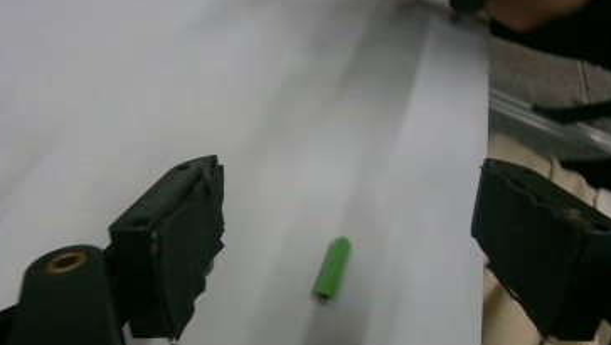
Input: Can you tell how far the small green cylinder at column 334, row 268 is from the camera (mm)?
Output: About 143 mm.
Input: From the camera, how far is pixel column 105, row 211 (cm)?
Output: About 14.4 cm.
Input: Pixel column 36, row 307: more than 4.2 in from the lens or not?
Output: No.
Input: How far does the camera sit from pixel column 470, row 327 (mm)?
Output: About 145 mm.
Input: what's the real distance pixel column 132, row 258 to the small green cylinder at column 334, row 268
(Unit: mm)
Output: About 91 mm.
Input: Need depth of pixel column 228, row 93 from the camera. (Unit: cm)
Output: About 18.7 cm.
